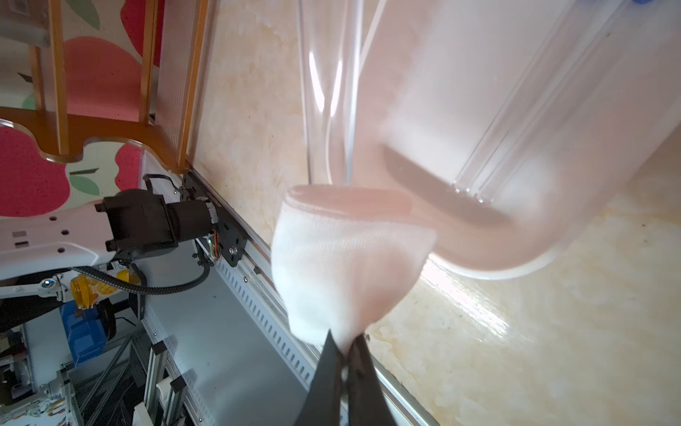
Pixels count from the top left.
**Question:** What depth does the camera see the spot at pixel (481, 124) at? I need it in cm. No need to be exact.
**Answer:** About 19 centimeters.

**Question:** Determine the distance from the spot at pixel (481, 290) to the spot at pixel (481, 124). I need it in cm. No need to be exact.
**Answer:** roughly 13 centimeters

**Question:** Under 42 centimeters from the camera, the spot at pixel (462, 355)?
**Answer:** Yes.

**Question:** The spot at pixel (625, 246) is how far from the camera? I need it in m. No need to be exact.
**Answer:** 0.16 meters.

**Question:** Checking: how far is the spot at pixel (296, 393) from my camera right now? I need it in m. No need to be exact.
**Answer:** About 0.37 meters.

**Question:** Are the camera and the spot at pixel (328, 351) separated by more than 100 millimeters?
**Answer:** No.

